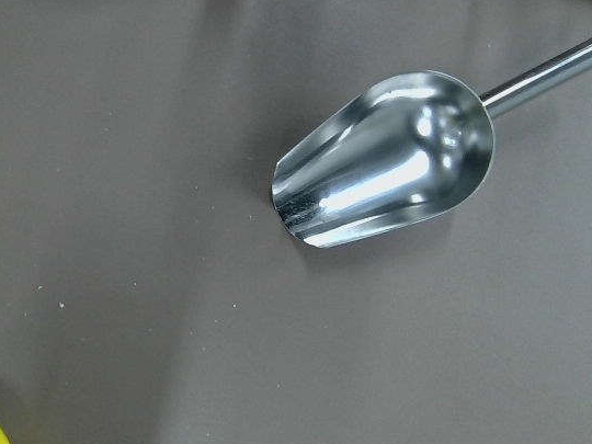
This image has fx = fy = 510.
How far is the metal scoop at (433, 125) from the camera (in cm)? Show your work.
Real span ≈ 9.3 cm
Opposite edges: (416, 72), (459, 201)
Span in the image = √((459 - 416)² + (201 - 72)²) = 136 px
Distance = focal length · real span / span in the image = 510 · 9.3 / 136 = 34.9 cm
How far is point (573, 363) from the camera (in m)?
0.357
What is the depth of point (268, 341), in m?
0.352
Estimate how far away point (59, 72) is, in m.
0.369
